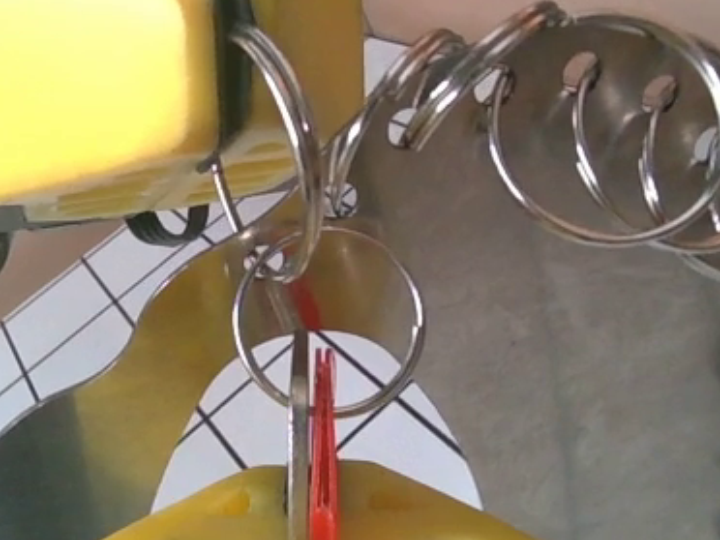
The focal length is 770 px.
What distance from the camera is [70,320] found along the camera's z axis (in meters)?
0.691

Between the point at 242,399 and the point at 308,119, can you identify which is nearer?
the point at 308,119

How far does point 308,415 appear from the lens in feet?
0.251

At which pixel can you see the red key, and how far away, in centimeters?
(322,453), 7.6 centimeters

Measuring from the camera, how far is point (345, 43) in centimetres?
8.7

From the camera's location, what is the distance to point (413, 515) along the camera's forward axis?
0.078 m

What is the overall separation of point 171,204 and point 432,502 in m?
0.052

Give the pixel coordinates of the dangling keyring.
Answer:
[333, 318]

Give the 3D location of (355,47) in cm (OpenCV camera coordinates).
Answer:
(-0.1, -2.7, 9.0)

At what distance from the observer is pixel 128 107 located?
69 millimetres

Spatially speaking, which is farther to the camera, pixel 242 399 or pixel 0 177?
pixel 242 399

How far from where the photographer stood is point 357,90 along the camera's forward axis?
0.092m

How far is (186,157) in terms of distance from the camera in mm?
71

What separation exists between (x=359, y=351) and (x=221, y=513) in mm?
456

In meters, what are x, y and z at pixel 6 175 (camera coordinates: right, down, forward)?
(-0.038, -0.010, 0.078)

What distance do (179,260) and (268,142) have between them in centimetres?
63.6

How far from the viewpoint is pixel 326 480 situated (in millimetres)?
74
